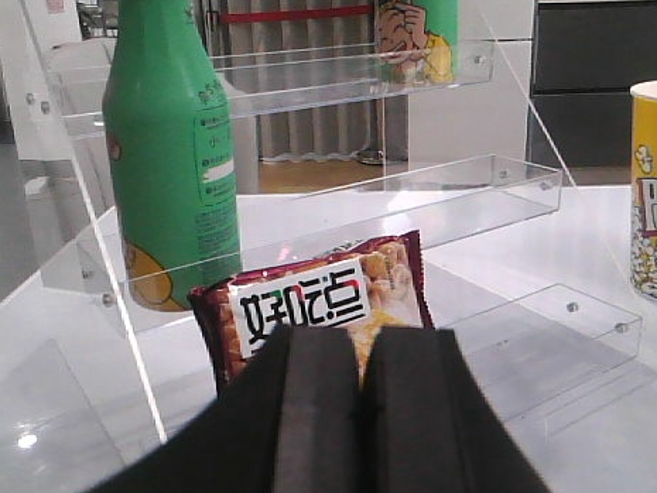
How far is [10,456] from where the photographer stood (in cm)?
44.3

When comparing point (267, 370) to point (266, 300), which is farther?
point (266, 300)

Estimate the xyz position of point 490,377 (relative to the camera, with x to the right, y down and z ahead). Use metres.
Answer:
(0.116, 0.093, 0.493)

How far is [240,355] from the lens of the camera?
0.355 m

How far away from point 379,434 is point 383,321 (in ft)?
1.033

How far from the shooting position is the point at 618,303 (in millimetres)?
595

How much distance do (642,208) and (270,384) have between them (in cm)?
55.6

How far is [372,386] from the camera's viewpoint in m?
0.097

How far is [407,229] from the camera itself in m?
0.443

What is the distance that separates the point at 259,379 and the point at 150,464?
0.025 metres

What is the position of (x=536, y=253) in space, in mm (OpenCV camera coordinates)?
(215, 7, 708)

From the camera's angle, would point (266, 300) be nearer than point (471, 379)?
No

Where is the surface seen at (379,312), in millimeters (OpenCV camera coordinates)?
(29, 38, 394)

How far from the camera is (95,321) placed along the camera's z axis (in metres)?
0.614

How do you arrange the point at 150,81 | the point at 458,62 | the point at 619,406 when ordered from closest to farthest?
the point at 150,81, the point at 619,406, the point at 458,62

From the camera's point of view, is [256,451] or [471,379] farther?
[471,379]

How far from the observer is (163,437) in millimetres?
349

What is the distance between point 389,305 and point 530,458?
0.409ft

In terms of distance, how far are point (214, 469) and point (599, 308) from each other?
22.35 inches

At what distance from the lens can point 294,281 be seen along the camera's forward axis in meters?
0.369

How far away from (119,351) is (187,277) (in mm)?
212

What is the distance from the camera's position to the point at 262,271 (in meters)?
0.369

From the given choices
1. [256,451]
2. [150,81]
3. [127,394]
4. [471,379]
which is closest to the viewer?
[256,451]
